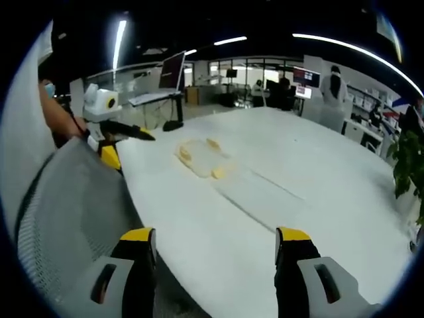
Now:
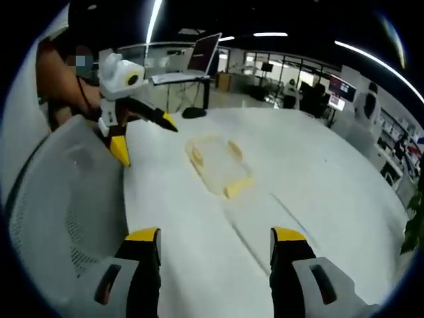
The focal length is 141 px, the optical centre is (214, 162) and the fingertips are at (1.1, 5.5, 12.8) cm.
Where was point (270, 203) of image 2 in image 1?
[253, 177]
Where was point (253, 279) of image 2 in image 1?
[254, 232]
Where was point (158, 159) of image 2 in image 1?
[150, 164]
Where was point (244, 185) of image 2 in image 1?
[228, 168]
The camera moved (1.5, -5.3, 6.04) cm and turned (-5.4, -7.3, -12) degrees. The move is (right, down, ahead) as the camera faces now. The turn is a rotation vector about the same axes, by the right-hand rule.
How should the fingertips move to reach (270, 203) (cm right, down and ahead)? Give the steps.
Same point in image 1: (253, 177)
Lens distortion: too large to triangulate
Depth ≈ 24.7 cm
Right of the camera ≈ 10.9 cm
Down from the camera ≈ 7.8 cm
From the fingertips = (right, down, depth) - fingertips = (10.9, 7.8, 24.7) - (1.1, 5.5, 12.8) = (9.8, 2.3, 11.9) cm
Is that point where the fingertips would close? no
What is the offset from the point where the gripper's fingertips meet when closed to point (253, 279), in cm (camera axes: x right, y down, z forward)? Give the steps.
Same point in image 1: (254, 232)
Lens distortion: too large to triangulate
Depth ≈ 13.8 cm
Right of the camera ≈ 5.4 cm
Down from the camera ≈ 16.1 cm
From the fingertips = (right, down, depth) - fingertips = (5.4, 16.1, 13.8) - (1.1, 5.5, 12.8) = (4.3, 10.6, 1.0) cm
Is that point where the fingertips would close? no
